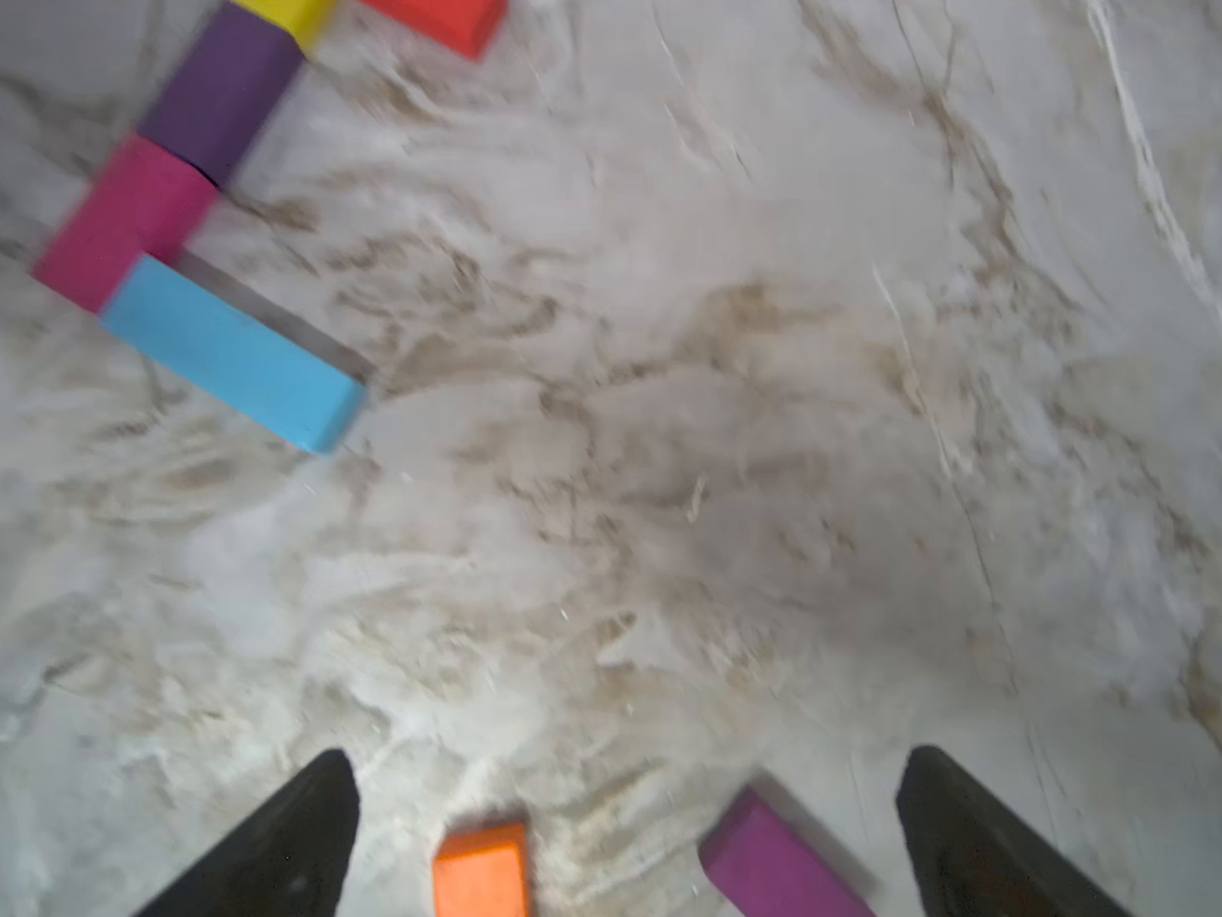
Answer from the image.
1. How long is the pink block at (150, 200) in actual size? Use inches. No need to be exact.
2
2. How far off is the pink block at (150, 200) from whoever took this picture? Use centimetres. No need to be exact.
20
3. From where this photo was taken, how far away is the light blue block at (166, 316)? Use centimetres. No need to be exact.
20
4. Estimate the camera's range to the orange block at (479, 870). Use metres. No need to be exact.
0.18
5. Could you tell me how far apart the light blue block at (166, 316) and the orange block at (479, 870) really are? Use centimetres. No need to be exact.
21
